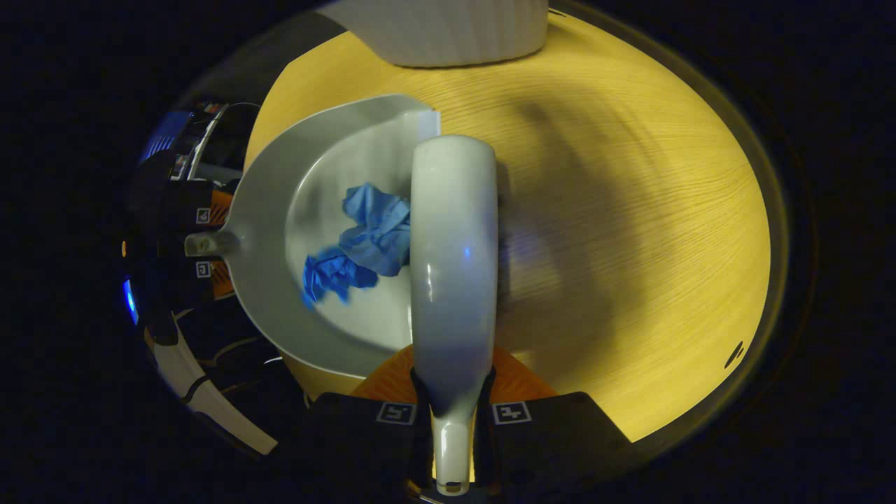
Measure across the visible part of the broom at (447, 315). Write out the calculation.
True size ~ 3.9 cm
Edges: (411, 315), (495, 316)
Size in pixels = sqrt((495 - 411)**2 + (316 - 315)**2) = 84 px
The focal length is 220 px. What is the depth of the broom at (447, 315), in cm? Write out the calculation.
Distance from the camera = focal length * true size / size in pixels = 220 * 3.9 / 84 = 10.2 cm
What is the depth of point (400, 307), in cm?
15.5
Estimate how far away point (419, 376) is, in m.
0.100
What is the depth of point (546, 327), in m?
0.135
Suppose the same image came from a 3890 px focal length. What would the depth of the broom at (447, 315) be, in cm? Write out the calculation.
Distance from the camera = focal length * true size / size in pixels = 3890 * 3.9 / 84 = 180.6 cm
